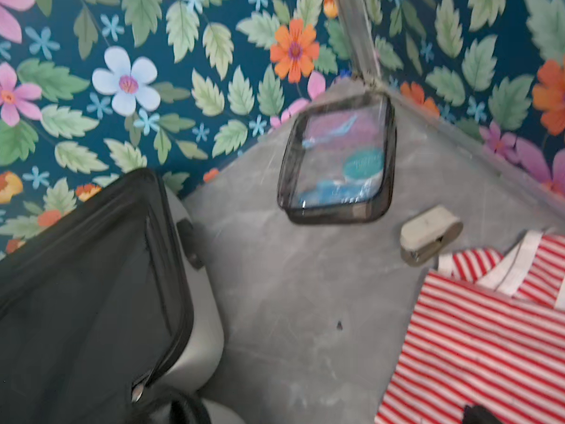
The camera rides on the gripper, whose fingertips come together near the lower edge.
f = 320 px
Q: how far r the fingers from the red-and-white striped cloth near (564, 368)
A: 25.5 cm
